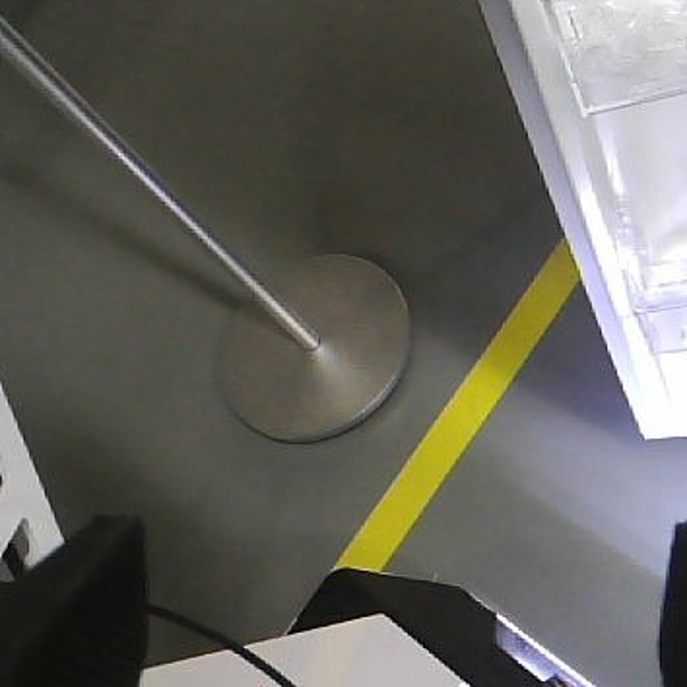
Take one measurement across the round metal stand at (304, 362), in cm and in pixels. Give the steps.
True size ≈ 28.7 cm
Edge pixels: (237, 412), (401, 291)
Size in the image = √((401 - 237)² + (412 - 291)²) = 204 px
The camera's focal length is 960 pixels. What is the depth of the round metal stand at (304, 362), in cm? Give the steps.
Distance = focal length × true size / size in the image = 960 × 28.7 / 204 = 135.1 cm
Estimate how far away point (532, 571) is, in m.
1.08
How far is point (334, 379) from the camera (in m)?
1.30
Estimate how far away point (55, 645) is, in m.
0.09
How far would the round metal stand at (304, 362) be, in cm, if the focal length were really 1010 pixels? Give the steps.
Distance = focal length × true size / size in the image = 1010 × 28.7 / 204 = 142.1 cm
